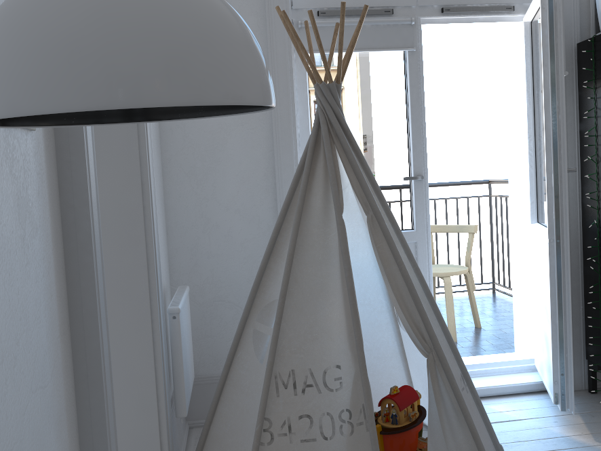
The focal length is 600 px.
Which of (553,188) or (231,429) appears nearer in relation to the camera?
(231,429)

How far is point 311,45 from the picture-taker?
2196mm

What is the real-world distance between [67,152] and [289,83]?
5.78 feet

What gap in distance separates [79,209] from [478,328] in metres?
3.53

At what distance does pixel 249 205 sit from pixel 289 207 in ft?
2.10

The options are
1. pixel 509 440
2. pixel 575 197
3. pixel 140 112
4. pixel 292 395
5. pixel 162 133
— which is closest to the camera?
pixel 140 112

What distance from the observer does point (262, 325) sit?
6.93 ft

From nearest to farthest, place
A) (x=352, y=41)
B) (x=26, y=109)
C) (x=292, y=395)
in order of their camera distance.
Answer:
(x=26, y=109)
(x=292, y=395)
(x=352, y=41)

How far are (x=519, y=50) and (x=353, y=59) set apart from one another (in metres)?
0.97

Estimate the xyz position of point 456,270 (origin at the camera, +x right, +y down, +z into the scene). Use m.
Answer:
(1.01, 0.30, 3.92)

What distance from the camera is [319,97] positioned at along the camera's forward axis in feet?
6.85

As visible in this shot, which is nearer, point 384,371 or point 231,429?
point 231,429

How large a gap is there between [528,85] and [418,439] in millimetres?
1772

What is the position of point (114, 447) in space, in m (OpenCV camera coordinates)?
(-0.36, 0.43, 1.17)

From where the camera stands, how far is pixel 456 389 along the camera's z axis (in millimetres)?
1909

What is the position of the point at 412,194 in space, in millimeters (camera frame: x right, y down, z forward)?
(556, -151, 2978)

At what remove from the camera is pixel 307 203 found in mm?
2058

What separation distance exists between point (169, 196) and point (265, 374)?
44.8 inches

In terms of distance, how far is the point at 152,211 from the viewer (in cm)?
193

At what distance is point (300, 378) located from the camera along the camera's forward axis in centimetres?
191

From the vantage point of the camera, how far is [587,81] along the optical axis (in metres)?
2.70

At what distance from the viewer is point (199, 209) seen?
108 inches
